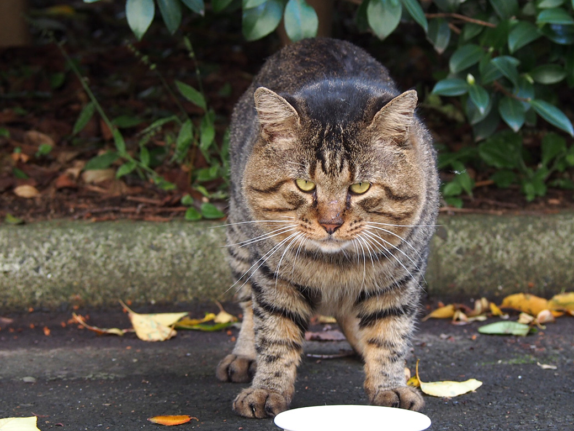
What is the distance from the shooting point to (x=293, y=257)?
2.75 metres

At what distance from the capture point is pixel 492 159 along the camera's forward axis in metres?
4.59

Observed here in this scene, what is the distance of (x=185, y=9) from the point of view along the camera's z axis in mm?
6333

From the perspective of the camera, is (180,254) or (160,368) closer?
(160,368)

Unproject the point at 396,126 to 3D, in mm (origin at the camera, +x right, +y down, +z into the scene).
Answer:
(400, -327, 2631)

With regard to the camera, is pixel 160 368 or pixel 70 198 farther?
pixel 70 198

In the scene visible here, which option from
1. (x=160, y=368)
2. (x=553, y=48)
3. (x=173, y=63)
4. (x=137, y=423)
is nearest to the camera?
(x=137, y=423)

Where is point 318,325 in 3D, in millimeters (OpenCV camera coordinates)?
(178, 625, 4102)

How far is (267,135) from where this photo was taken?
272cm

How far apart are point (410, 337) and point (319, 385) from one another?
0.46 metres

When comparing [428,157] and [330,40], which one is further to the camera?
[330,40]

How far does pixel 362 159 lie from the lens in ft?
8.44

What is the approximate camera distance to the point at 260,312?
2846mm

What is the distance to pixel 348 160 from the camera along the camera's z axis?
256 centimetres

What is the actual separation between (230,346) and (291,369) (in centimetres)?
88

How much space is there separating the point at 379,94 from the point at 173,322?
5.46 feet

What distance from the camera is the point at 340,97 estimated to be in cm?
271

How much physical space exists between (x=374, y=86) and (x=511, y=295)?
1766mm

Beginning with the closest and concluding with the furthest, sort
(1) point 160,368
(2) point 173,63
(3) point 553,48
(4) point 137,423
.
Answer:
(4) point 137,423 < (1) point 160,368 < (3) point 553,48 < (2) point 173,63

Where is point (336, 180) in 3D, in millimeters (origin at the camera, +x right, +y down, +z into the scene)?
(177, -122, 2544)

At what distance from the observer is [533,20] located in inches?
160

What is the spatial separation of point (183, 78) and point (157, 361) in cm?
301

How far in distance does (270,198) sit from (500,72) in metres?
1.78
